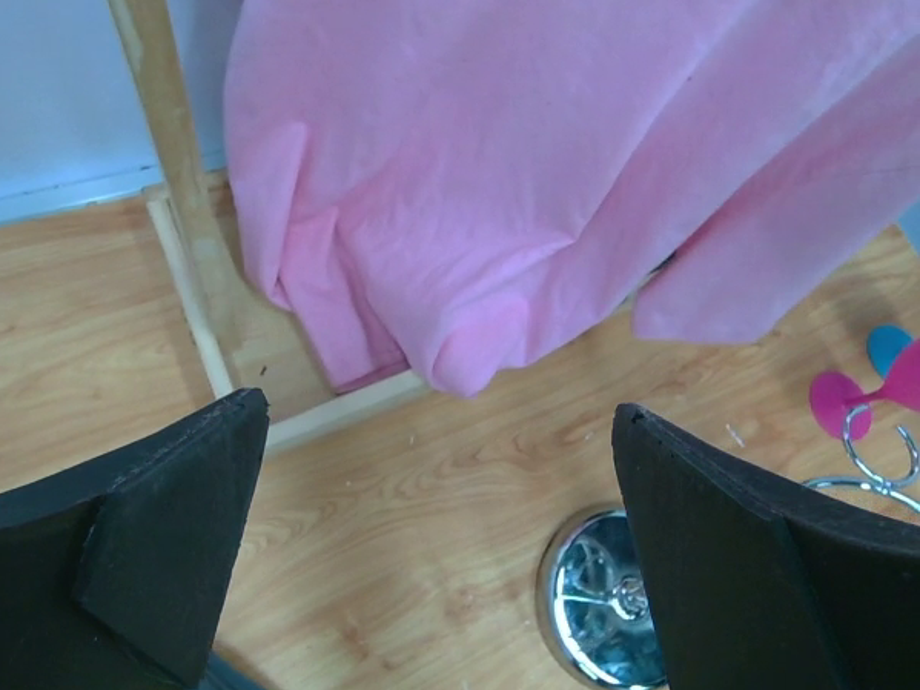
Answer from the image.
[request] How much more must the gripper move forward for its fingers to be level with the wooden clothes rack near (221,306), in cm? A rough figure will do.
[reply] 20 centimeters ahead.
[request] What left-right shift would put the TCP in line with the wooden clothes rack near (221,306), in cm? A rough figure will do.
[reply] From here, 15 centimeters left.
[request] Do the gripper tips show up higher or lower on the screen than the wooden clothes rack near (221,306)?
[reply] In the picture, the gripper tips appear lower than the wooden clothes rack near (221,306).
